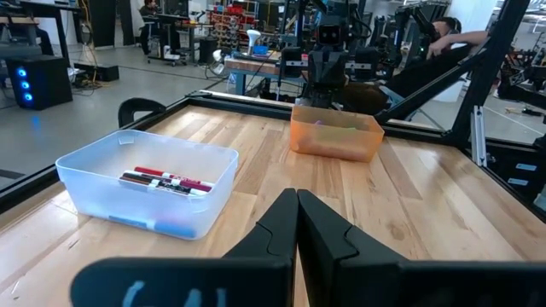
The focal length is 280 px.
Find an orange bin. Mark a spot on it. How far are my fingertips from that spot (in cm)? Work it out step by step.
Where the fingertips would meet: at (300, 204), depth ≈ 11.0 cm
Orange bin: at (333, 133), depth ≈ 54.2 cm
Forward = object depth − fingertip depth = 54.2 − 11.0 = 43.2 cm
Right of the fingertips ≈ 10.4 cm
Down from the fingertips ≈ -6.4 cm
Straight-line distance = √(forward² + right² + down²) = √(43.2² + 10.4² + (-6.4)²) = 44.9 cm
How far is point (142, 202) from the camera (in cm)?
29.7
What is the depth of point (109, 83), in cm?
406.3
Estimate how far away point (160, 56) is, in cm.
506.6
